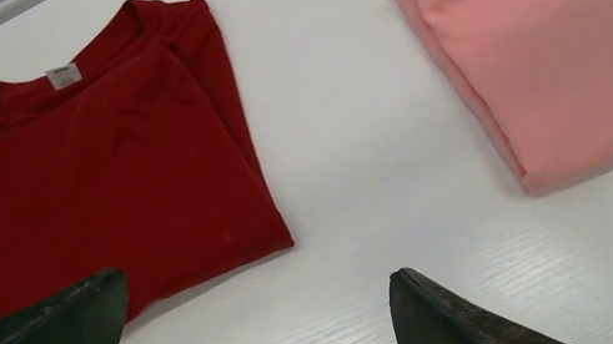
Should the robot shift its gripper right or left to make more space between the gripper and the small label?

Right

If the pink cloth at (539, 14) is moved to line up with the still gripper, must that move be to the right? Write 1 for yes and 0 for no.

0

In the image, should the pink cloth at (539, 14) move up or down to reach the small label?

Down

